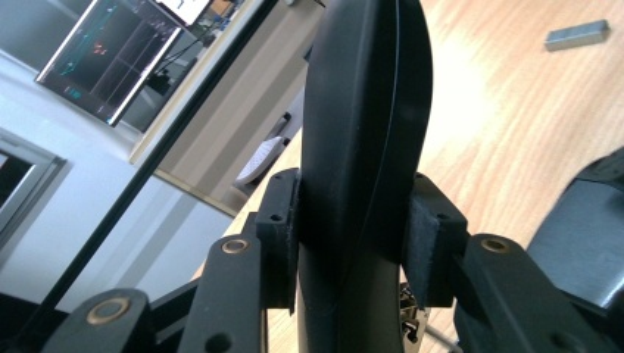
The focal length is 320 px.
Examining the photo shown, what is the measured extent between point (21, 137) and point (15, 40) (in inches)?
31.70

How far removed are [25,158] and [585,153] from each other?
1.484m

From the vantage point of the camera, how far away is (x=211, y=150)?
144.5 cm

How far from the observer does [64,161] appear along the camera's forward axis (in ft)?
3.801

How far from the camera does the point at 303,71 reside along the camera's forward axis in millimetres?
1526

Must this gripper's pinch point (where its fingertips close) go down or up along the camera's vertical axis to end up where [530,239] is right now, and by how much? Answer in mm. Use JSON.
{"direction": "down", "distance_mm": 31}

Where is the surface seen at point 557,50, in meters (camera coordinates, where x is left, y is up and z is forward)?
(-0.196, 0.101, 0.254)

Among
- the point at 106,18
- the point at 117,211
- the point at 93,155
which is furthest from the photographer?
the point at 106,18

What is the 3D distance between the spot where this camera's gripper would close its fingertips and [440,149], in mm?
210

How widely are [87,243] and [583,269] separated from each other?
1.225 m

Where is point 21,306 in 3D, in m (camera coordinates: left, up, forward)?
(1.043, -0.466, 1.138)

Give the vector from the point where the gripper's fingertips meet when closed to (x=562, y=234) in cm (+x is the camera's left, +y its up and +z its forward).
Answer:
(-12.7, -2.4, 5.9)

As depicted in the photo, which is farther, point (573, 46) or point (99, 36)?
point (99, 36)

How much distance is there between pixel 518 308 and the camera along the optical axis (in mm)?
53

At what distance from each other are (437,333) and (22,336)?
1.382 meters

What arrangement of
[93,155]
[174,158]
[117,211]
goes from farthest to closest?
[174,158]
[93,155]
[117,211]

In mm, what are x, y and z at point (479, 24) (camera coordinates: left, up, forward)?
(-181, 166, 345)

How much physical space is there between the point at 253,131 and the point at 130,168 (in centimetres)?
54.4

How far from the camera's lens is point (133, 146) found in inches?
59.71

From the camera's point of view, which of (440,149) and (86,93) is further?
(86,93)

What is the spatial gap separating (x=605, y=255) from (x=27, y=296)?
5.452 ft

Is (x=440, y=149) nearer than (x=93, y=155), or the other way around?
(x=440, y=149)

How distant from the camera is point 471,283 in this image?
66 millimetres

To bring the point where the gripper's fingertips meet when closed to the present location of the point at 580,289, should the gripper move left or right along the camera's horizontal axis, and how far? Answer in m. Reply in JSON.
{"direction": "right", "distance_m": 0.122}

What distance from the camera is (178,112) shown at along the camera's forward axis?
43.09 inches

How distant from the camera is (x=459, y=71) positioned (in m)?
0.327

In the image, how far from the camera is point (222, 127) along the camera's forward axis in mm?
1441
